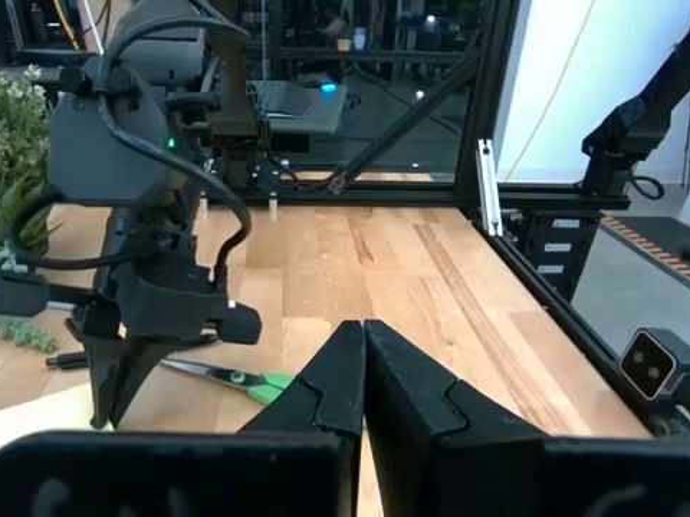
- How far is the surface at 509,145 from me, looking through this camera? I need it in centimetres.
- Maybe 286.4cm.
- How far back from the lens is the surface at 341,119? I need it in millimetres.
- It's about 1121mm away.
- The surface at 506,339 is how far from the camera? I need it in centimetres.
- The depth is 45.8cm.
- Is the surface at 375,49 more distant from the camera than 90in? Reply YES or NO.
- YES
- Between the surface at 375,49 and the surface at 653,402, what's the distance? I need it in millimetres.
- Best guess: 3492mm.
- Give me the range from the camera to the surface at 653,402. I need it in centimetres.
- Its depth is about 36.9cm.
